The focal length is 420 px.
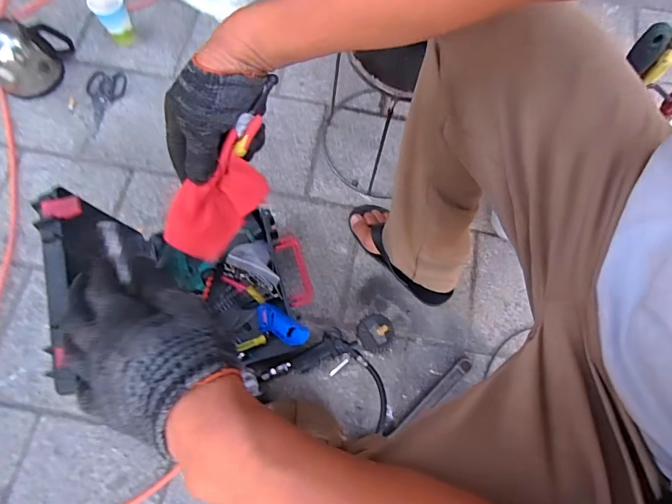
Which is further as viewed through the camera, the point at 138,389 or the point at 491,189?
the point at 491,189

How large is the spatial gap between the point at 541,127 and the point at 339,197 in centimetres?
52.6

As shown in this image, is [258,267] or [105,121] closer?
[258,267]

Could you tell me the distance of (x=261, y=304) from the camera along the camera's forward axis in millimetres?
796

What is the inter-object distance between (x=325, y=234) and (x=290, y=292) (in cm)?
14.4

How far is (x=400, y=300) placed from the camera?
83.9 cm

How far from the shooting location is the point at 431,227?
0.656 meters

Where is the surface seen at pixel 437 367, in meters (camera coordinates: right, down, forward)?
(0.193, 0.220, 0.798)

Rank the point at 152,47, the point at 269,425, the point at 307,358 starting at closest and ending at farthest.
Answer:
the point at 269,425, the point at 307,358, the point at 152,47

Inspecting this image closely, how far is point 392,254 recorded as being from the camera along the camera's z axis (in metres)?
0.739

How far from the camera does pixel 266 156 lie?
36.57 inches

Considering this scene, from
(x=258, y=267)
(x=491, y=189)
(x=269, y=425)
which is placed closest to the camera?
(x=269, y=425)

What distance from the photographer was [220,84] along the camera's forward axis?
37.6cm

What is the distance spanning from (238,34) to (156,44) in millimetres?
802

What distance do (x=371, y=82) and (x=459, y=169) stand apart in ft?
0.765

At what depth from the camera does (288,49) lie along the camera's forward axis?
1.278 feet

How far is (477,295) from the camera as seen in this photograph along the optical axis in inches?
33.43

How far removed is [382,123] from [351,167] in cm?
14.1

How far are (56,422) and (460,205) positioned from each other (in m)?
0.775

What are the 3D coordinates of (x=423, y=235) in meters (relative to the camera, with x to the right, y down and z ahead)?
(0.141, -0.026, 0.677)

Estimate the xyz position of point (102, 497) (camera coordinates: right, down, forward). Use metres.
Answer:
(-0.387, 0.407, 0.698)

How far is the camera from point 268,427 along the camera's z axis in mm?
246

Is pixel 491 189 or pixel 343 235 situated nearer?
pixel 491 189
